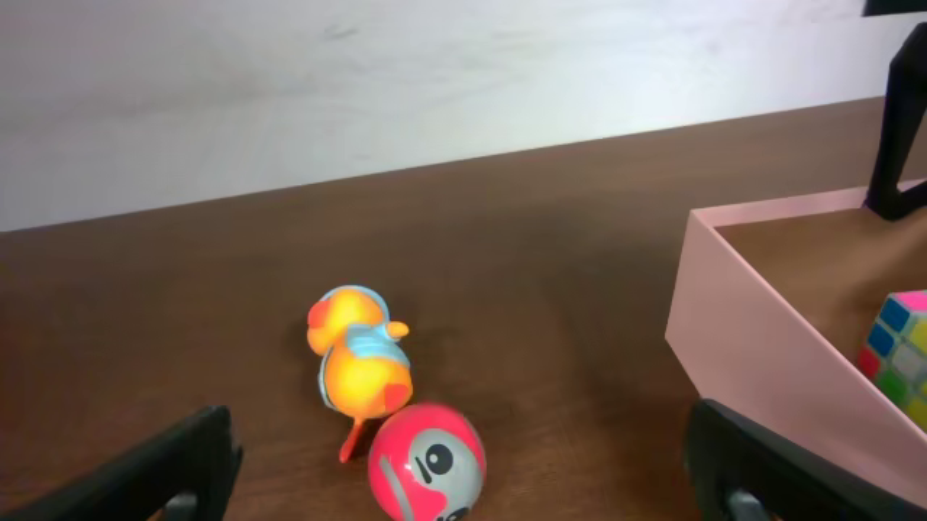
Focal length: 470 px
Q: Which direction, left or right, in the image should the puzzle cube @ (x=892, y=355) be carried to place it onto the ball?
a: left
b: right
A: a
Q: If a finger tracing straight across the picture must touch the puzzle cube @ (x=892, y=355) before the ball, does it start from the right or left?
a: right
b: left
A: a
